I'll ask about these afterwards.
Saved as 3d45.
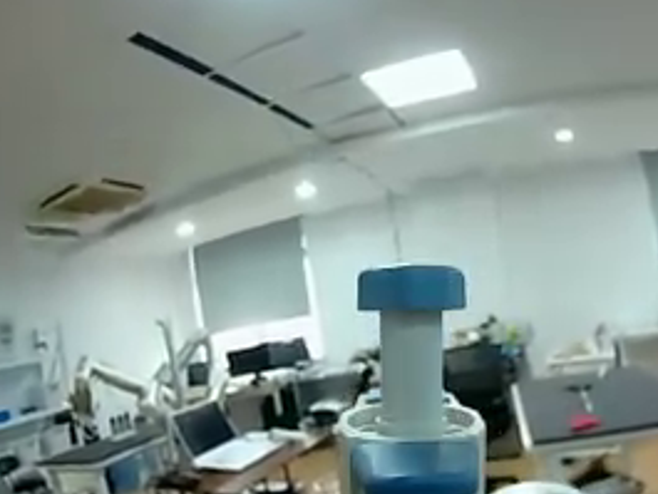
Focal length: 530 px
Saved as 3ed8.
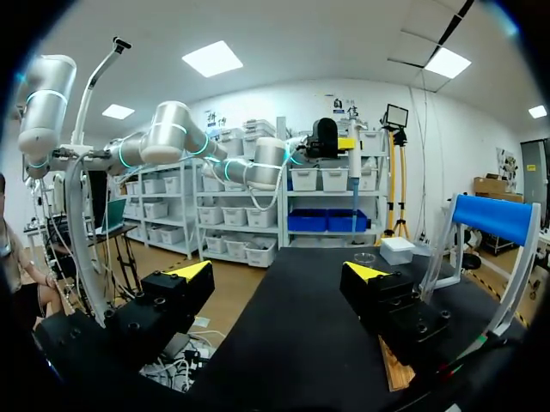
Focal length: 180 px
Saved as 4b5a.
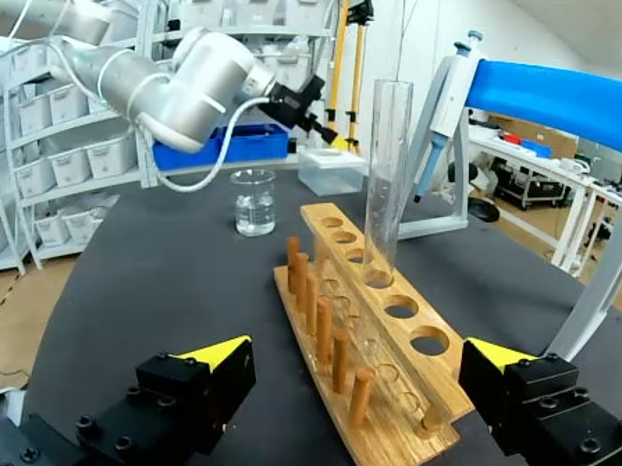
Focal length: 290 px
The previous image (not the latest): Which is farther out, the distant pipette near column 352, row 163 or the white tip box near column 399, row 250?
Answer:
The white tip box.
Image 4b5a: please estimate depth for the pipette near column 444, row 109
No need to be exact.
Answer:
0.3 m.
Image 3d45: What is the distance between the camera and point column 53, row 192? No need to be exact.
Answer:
3.7 m.
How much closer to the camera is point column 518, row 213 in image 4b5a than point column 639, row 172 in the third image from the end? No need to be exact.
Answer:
2.1 m.
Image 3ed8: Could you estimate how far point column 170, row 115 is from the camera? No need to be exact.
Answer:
0.4 m.
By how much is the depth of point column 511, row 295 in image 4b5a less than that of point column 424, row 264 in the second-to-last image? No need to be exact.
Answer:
0.2 m.
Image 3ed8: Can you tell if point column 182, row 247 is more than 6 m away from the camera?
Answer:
No.
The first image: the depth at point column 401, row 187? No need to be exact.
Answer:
5.5 m.
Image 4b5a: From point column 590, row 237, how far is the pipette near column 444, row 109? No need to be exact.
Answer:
3.2 m.
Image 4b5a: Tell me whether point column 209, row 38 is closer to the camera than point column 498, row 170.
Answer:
Yes.
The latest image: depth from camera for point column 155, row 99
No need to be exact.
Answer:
0.3 m.
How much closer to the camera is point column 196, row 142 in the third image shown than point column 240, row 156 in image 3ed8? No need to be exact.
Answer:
1.7 m.
